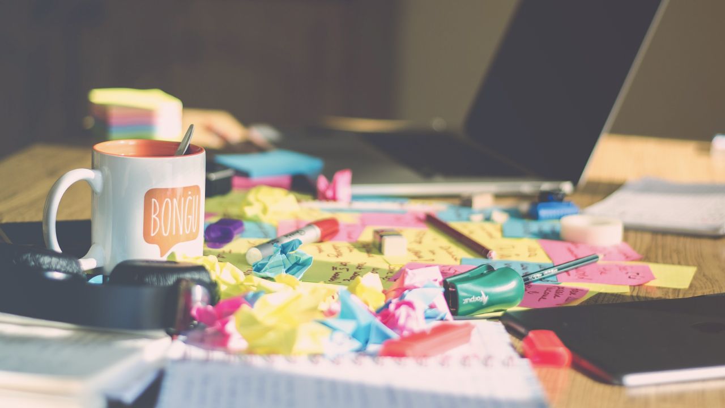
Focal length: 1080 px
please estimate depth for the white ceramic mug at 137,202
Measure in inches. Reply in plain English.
The white ceramic mug at 137,202 is at a depth of 28.6 in.
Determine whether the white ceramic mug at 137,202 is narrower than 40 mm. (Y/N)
N
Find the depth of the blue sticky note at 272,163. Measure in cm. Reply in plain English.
In camera coordinates, the blue sticky note at 272,163 has a depth of 107.3 cm.
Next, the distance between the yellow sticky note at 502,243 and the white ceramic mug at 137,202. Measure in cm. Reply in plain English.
From the yellow sticky note at 502,243 to the white ceramic mug at 137,202 it is 32.0 cm.
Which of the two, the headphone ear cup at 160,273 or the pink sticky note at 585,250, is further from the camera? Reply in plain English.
Of the headphone ear cup at 160,273 and the pink sticky note at 585,250, the one sitting further away is the pink sticky note.
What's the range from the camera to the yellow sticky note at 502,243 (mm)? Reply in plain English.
The range from the camera to the yellow sticky note at 502,243 is 897 mm.
